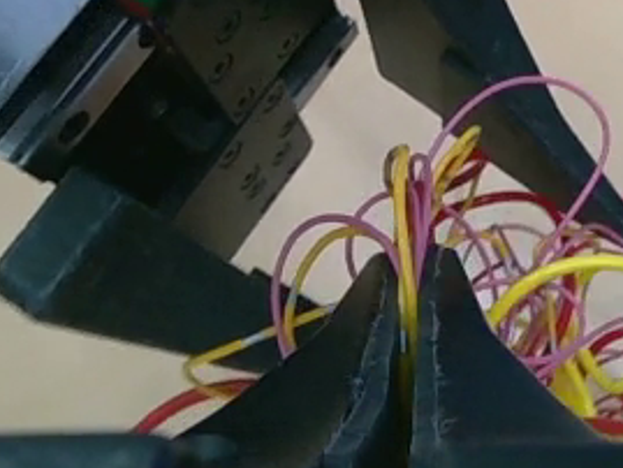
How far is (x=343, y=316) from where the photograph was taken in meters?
0.114

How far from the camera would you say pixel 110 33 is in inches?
5.99

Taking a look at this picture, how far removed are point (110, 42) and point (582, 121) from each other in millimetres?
265

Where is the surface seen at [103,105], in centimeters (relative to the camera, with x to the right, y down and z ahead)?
(-3.4, -2.2, 15.7)

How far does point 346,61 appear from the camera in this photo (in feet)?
1.430

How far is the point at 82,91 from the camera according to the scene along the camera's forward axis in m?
0.152

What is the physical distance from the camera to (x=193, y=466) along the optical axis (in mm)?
38

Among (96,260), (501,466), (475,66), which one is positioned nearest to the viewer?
(501,466)

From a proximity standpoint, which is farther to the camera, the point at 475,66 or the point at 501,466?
the point at 475,66

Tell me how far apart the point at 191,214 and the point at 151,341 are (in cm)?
3.7

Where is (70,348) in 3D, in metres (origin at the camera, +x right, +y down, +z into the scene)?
(-0.102, 0.048, 0.420)

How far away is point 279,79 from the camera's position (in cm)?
20.1

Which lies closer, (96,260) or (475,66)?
(96,260)

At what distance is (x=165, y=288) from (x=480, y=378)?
81 mm

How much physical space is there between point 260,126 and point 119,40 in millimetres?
53

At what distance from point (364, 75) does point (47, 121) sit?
0.291 meters

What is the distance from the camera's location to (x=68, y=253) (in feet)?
0.471

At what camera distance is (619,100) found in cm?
37.1

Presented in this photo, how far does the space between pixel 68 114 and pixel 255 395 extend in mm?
77

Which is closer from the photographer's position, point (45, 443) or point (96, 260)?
point (45, 443)

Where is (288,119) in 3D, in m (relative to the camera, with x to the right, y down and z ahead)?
(-0.005, -0.027, 0.213)

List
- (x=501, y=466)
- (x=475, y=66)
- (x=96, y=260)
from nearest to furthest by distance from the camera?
(x=501, y=466), (x=96, y=260), (x=475, y=66)

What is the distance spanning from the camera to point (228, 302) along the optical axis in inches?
6.82
